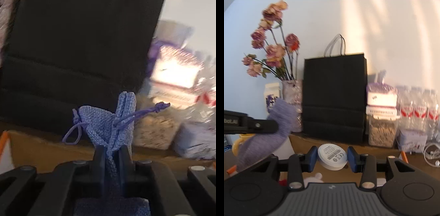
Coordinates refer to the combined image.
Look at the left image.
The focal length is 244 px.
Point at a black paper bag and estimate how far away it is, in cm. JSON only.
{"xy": [84, 43], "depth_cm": 43.2}
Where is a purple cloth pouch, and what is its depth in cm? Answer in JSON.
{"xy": [110, 125], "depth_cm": 16.8}
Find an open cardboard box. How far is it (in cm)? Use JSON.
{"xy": [6, 151], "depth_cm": 28.0}
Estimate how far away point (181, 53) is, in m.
0.44
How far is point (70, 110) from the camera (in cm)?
46.6
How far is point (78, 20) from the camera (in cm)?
41.9
